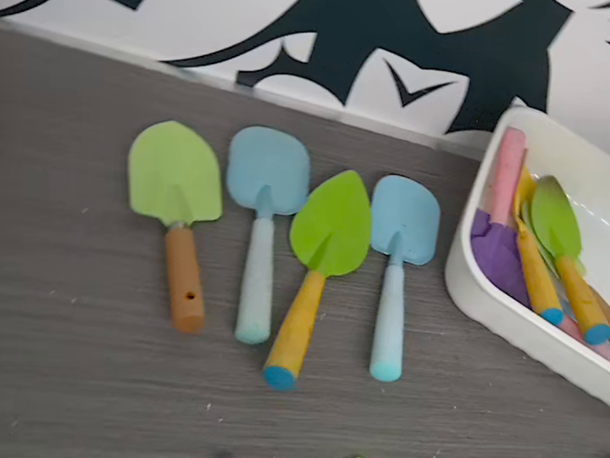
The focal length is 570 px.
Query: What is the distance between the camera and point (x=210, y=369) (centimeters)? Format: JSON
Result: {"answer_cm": 44.0}
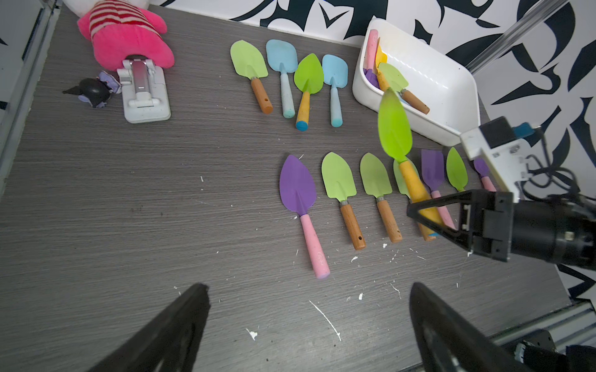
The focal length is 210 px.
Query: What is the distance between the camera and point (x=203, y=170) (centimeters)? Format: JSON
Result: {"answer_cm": 36.6}
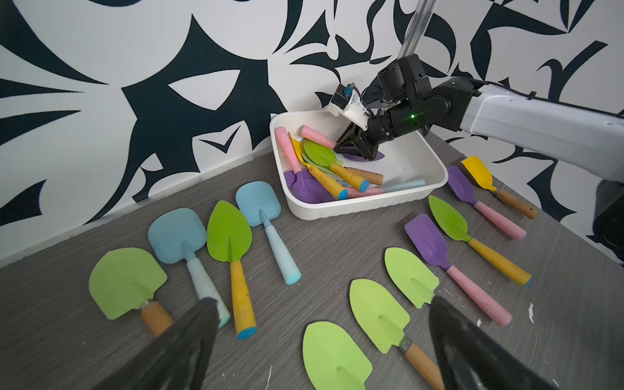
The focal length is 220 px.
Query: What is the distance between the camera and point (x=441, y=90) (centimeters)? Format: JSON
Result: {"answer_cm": 34.2}
